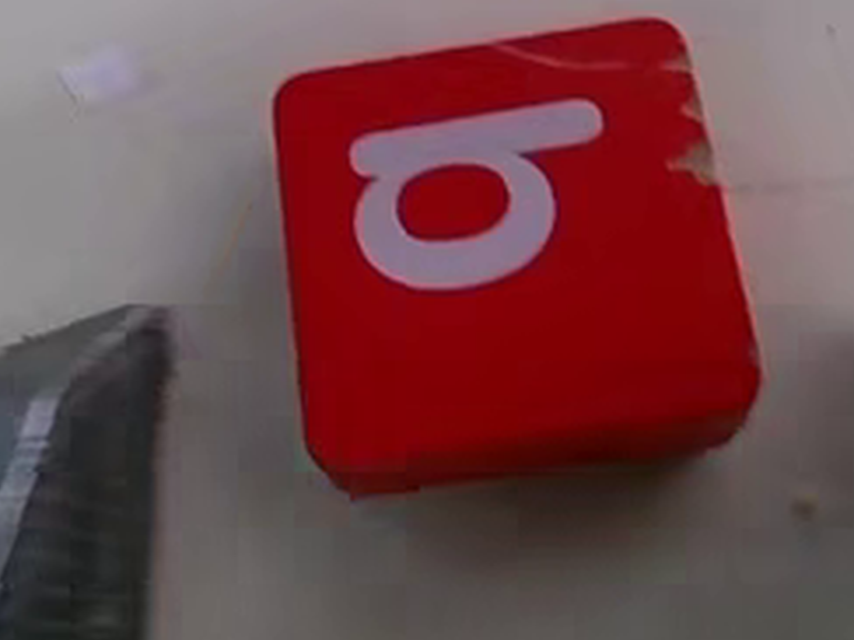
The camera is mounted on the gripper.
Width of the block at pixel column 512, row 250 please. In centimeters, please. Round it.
About 3 cm, judging by the image.
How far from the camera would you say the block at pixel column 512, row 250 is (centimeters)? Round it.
Roughly 10 cm.
